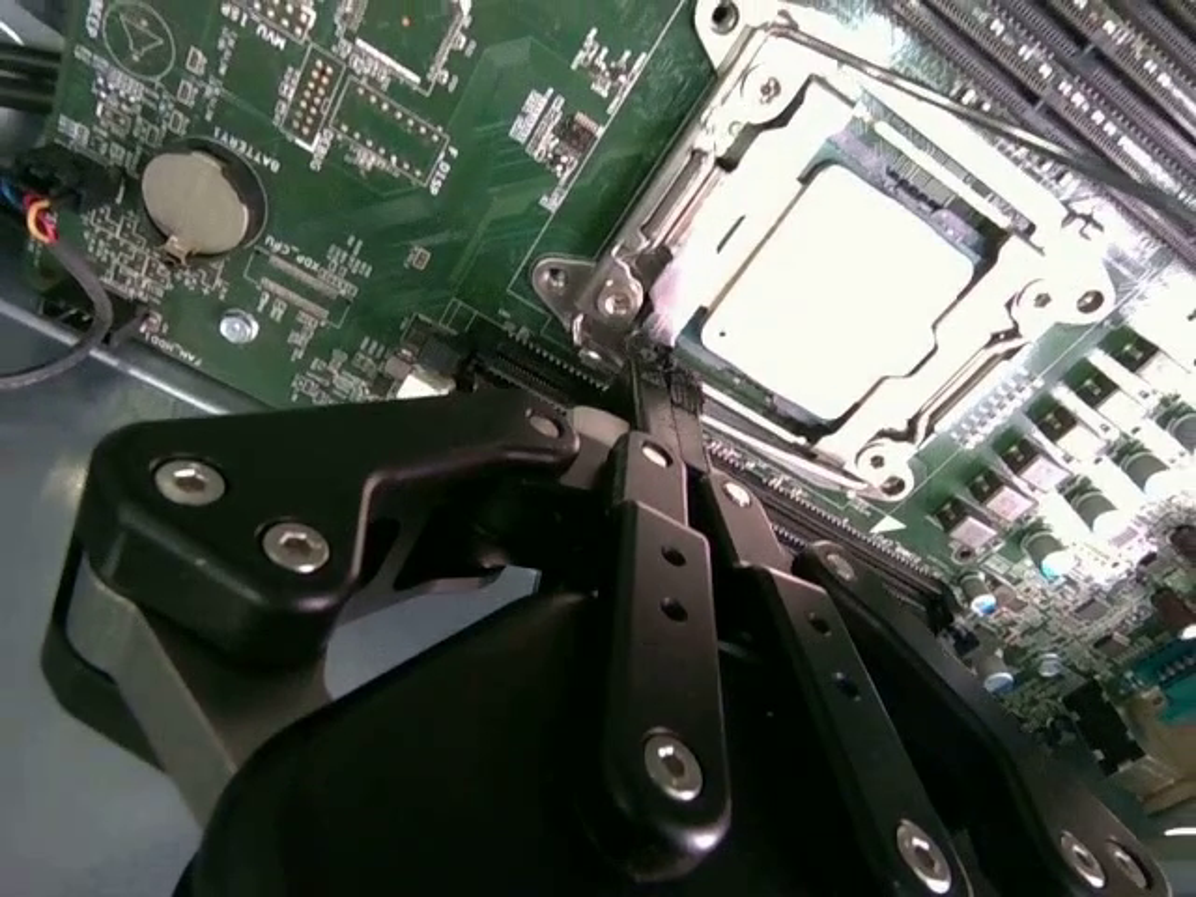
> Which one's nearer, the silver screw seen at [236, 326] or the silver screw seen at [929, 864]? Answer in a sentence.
Of the silver screw seen at [236, 326] and the silver screw seen at [929, 864], the one in front from the camera's view is the silver screw seen at [929, 864].
